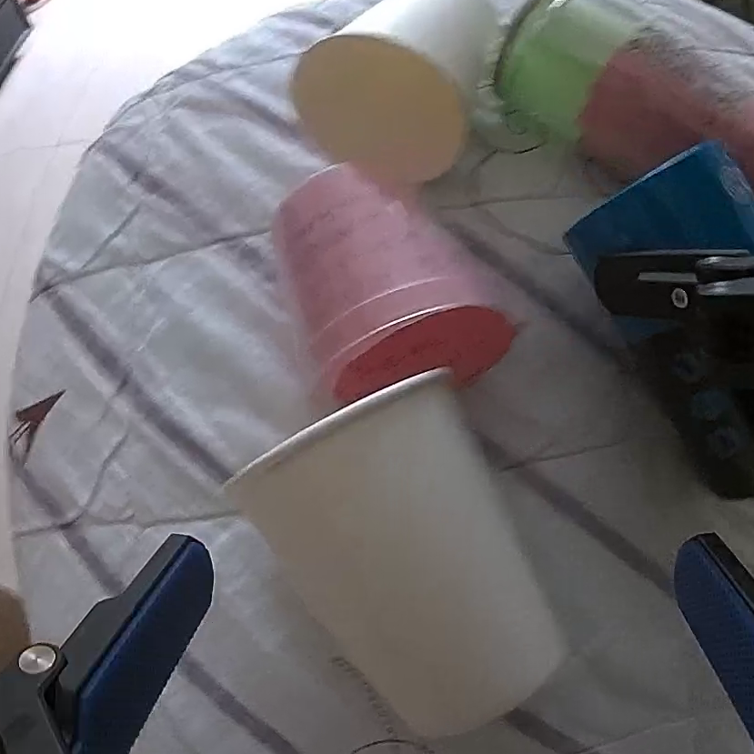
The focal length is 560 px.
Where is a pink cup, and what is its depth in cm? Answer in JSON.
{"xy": [380, 289], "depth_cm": 14.8}
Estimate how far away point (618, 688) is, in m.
0.17
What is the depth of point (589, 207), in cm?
22.7
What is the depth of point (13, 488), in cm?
17.7
